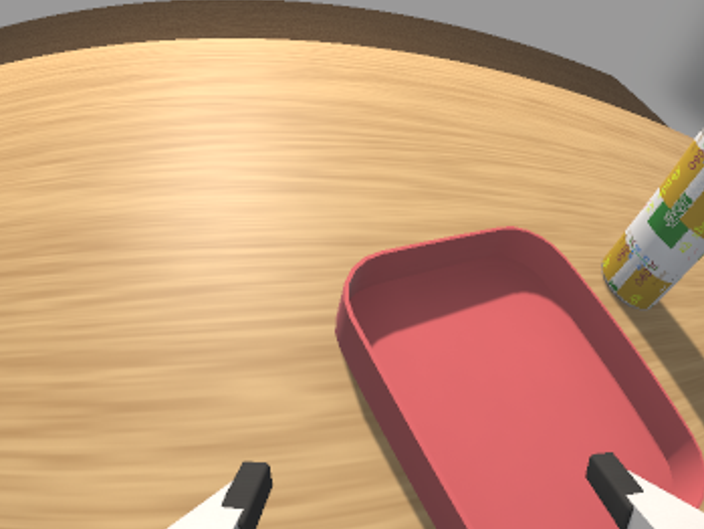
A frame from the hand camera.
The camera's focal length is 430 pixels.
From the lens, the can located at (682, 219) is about eight inches away.
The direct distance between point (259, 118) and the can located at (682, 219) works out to twelve inches.
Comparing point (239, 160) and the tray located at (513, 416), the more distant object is point (239, 160).
